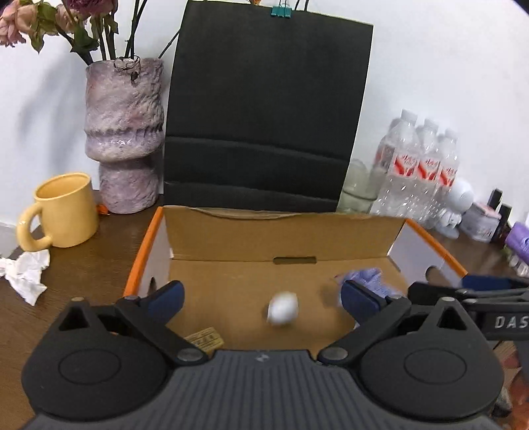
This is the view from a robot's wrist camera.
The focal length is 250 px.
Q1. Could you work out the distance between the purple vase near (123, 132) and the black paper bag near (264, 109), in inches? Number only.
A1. 7.6

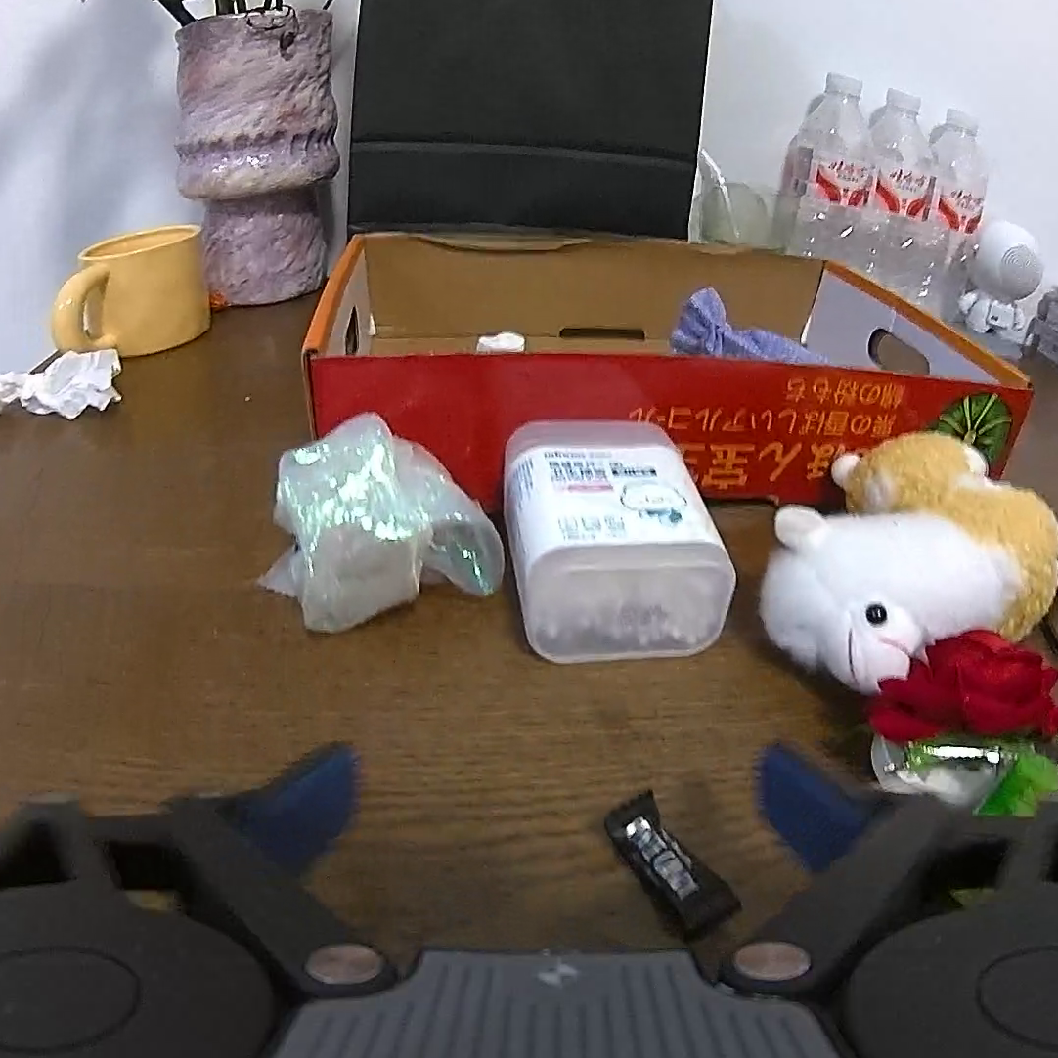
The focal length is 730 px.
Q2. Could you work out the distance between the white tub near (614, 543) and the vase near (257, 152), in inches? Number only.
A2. 17.3

